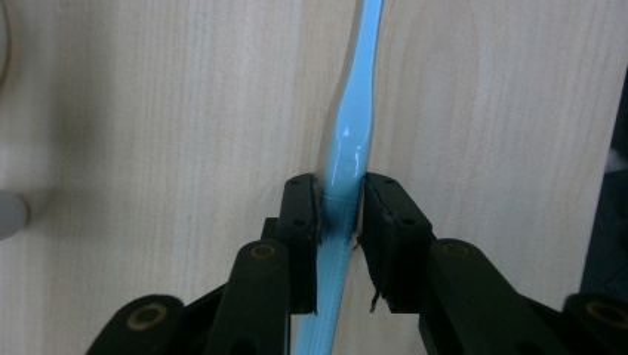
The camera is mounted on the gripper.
the blue toothbrush depth (from camera):
8.8cm
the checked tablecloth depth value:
Not in view
depth at the spot at 505,52:
10.5cm
